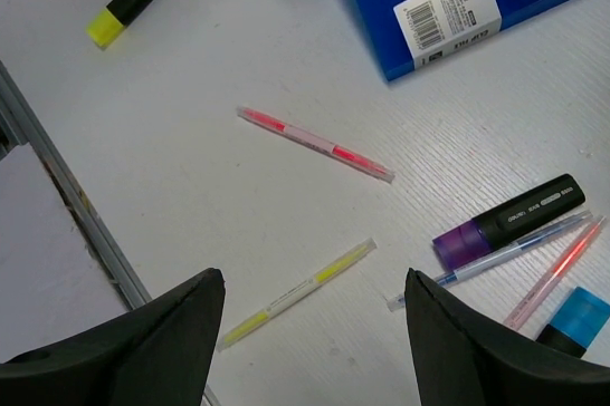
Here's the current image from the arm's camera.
the purple marker @ column 529, row 211 measured width	26 millimetres
far object the pink pen @ column 305, row 138 vs the purple marker @ column 529, row 211	the pink pen
distance from camera to the thin blue pen @ column 561, row 228	301 millimetres
the purple marker @ column 529, row 211 longest visible dimension	105 millimetres
range to the yellow pen @ column 358, row 252	338 millimetres
